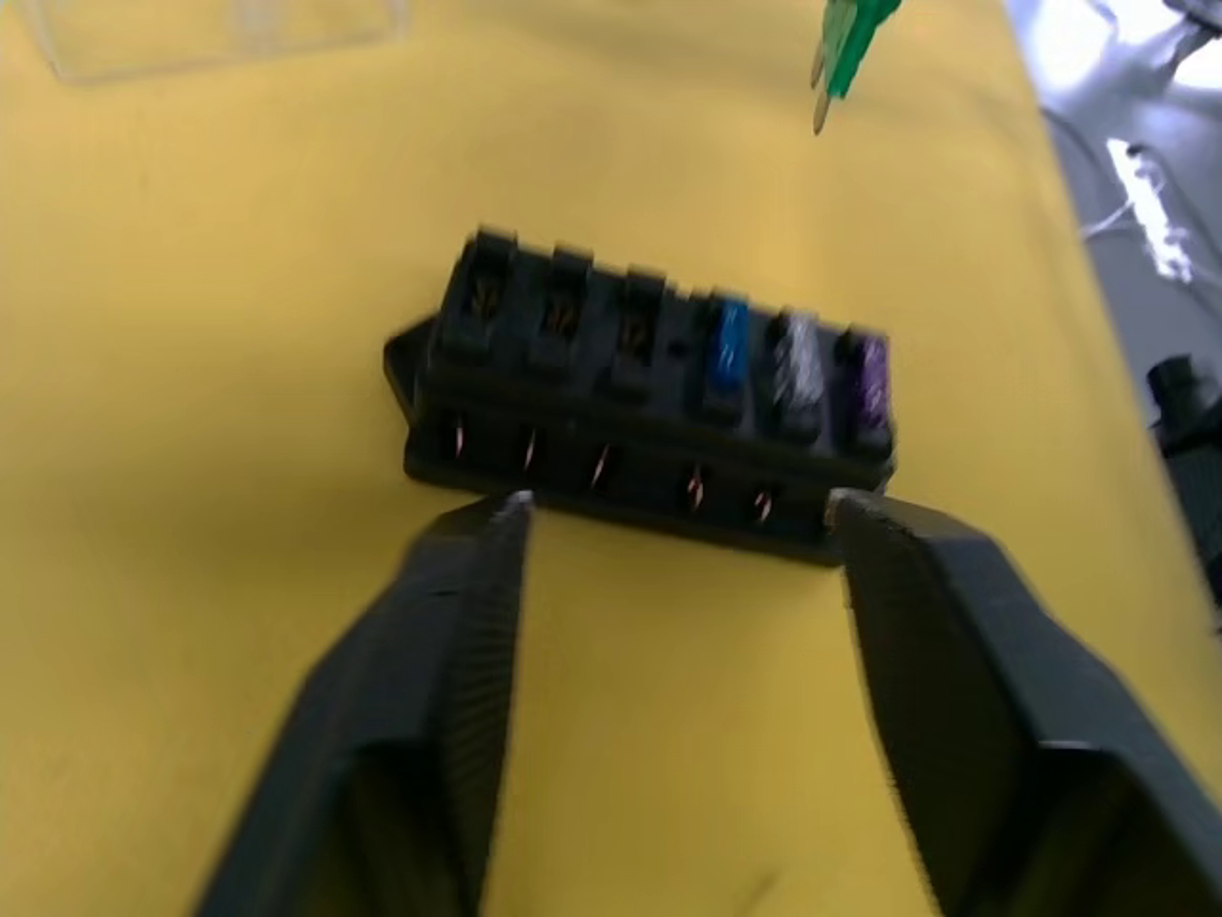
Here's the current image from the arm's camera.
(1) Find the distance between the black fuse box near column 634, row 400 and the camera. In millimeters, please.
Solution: approximately 136 mm
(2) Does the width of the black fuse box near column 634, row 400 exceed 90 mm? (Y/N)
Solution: N
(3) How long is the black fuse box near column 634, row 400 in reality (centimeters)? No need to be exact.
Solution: approximately 10 cm
